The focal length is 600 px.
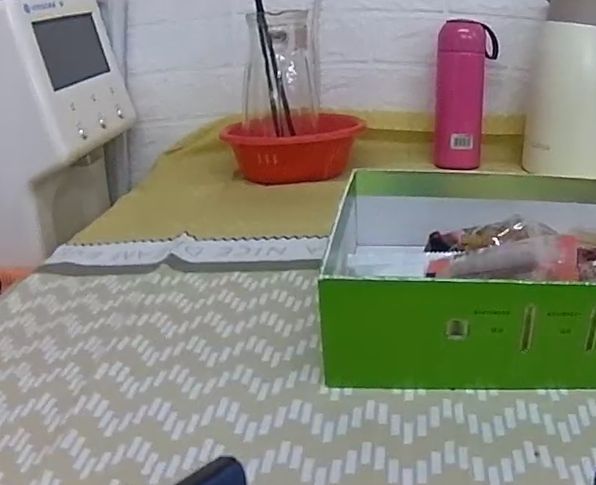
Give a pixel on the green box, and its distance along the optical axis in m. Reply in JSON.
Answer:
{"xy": [550, 331], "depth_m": 0.292}

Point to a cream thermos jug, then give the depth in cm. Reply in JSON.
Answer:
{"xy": [574, 82], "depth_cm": 66.4}

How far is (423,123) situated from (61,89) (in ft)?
1.606

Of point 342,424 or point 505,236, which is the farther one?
point 505,236

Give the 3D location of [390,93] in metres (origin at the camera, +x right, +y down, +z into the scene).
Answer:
(0.124, -0.211, 0.820)

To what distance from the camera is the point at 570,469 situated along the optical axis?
24.7 centimetres

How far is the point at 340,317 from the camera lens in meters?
0.310

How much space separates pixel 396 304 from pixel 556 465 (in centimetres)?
11.5

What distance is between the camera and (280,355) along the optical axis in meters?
0.366

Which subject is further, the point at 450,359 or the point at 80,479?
the point at 450,359

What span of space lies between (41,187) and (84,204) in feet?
0.434

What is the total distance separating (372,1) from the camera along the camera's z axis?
2.551ft

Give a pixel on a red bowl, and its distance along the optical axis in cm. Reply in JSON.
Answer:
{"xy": [290, 147], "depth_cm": 68.2}

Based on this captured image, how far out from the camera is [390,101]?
2.705 feet

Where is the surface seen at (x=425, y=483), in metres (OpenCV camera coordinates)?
(0.056, 0.110, 0.253)

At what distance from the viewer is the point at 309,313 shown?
41.3 centimetres

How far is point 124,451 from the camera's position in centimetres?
29.1

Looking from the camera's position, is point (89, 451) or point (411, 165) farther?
point (411, 165)

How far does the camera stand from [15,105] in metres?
0.652

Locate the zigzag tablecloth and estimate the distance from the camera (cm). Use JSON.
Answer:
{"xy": [183, 418], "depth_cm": 31.4}

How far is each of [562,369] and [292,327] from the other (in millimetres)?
178
